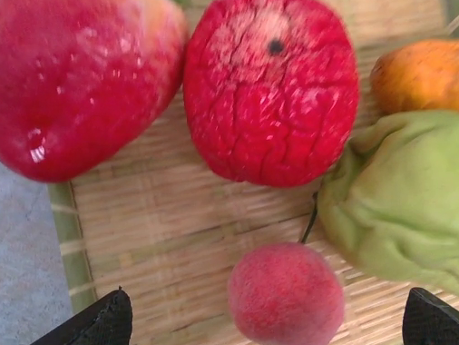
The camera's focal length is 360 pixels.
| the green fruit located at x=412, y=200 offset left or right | Right: 4 cm |
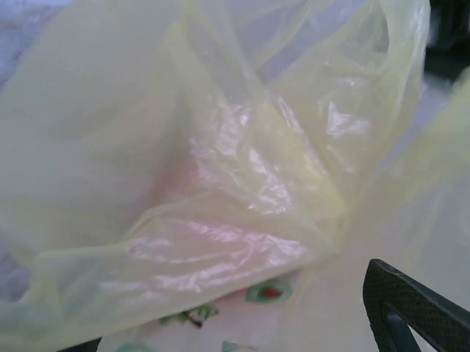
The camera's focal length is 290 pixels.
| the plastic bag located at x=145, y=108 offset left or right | Left: 9 cm |
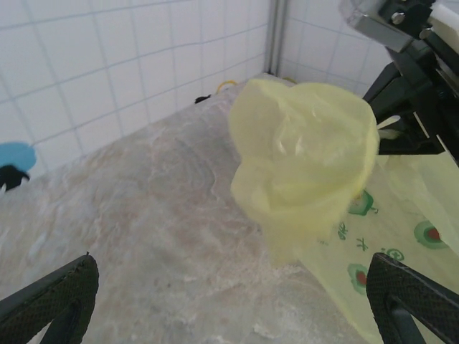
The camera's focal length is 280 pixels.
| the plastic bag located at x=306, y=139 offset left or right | Right: 3 cm |
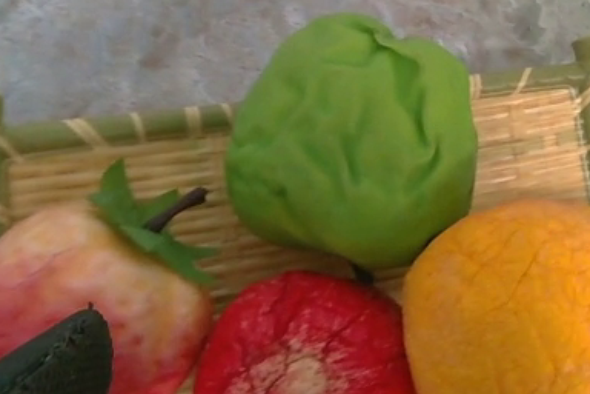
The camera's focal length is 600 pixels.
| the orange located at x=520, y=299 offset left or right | Right: 3 cm |
